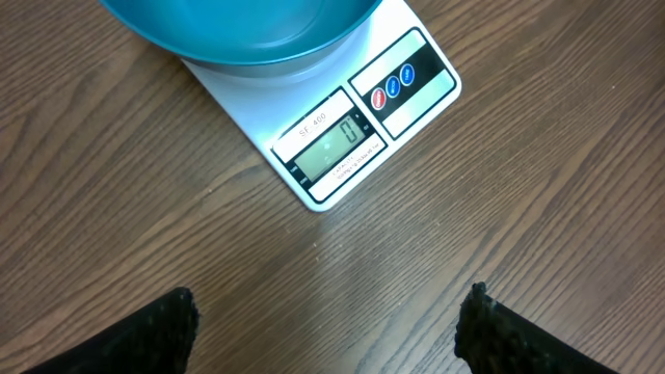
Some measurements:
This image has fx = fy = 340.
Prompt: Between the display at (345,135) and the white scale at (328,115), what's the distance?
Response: 18 mm.

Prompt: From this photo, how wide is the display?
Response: 20 mm.

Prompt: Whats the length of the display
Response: 52 mm.

